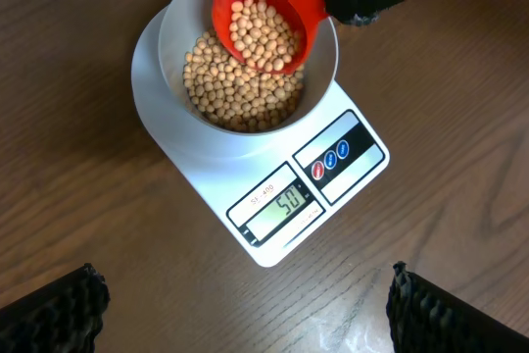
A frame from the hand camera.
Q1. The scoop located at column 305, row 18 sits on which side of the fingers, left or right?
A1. It's right for the scoop located at column 305, row 18.

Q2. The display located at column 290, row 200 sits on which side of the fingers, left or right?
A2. It's right for the display located at column 290, row 200.

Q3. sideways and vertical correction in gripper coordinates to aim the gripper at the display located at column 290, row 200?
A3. It's 3.4 cm right and 6.2 cm down.

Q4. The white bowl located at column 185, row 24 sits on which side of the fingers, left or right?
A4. It's left for the white bowl located at column 185, row 24.

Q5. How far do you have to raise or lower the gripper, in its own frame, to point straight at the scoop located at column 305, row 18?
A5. In the gripper frame, the vertical correction needed to align with the scoop located at column 305, row 18 is 7.4 cm up.

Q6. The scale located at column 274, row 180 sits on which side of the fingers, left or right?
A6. It's right for the scale located at column 274, row 180.

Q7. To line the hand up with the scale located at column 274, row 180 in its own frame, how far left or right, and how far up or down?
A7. It's 2.0 cm right and 4.7 cm down in the gripper's frame.

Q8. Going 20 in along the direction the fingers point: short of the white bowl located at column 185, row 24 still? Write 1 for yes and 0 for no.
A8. 0

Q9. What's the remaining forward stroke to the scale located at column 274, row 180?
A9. 16.6 cm.

